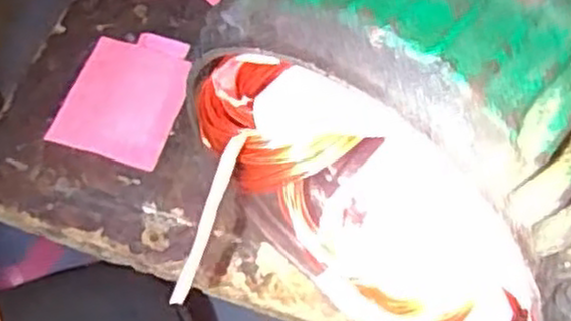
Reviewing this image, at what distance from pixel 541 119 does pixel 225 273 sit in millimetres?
202

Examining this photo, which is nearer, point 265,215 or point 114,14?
point 265,215

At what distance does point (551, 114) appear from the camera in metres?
0.226

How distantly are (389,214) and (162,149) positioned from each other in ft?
0.439

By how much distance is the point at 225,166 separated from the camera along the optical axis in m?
0.274

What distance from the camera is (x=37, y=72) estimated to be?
0.440 m

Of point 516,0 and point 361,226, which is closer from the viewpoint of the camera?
point 516,0

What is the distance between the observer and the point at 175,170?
1.354ft

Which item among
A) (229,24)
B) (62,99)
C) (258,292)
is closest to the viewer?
(229,24)

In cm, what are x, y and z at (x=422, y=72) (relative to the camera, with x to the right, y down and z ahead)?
(4.0, -2.6, 22.1)

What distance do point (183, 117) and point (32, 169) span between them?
8.5 centimetres

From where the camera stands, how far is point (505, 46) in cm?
22.4

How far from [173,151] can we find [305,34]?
7.71 inches

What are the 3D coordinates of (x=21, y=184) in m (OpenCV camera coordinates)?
(-0.139, 0.012, 0.404)

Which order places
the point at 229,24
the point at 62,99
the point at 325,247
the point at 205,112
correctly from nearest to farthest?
the point at 229,24 → the point at 205,112 → the point at 325,247 → the point at 62,99

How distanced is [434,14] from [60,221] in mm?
242

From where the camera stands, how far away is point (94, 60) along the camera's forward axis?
1.449ft

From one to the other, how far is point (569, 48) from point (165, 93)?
25.2 cm

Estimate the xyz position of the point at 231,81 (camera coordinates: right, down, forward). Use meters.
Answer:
(-0.020, -0.030, 0.286)

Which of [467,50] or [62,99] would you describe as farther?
[62,99]

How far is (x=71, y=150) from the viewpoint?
0.411m

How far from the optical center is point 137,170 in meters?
0.408

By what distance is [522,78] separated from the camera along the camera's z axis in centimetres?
22.4
